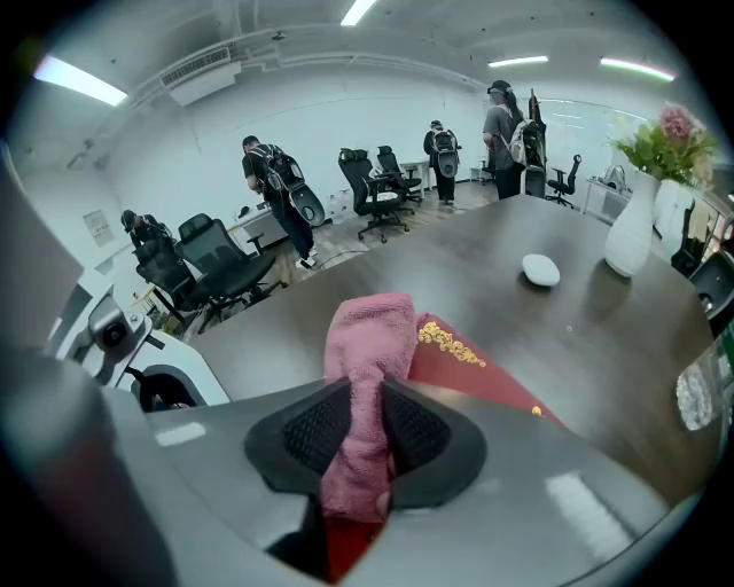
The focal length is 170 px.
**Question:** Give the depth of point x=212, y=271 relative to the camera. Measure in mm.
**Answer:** 1194 millimeters

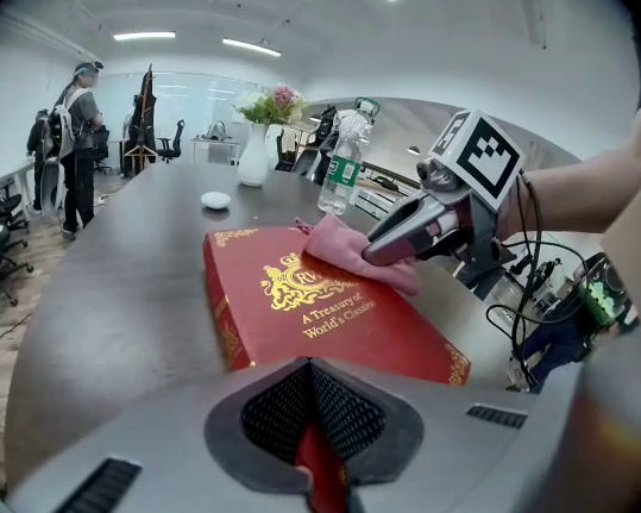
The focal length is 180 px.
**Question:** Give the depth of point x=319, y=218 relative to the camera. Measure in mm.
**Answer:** 482 millimeters

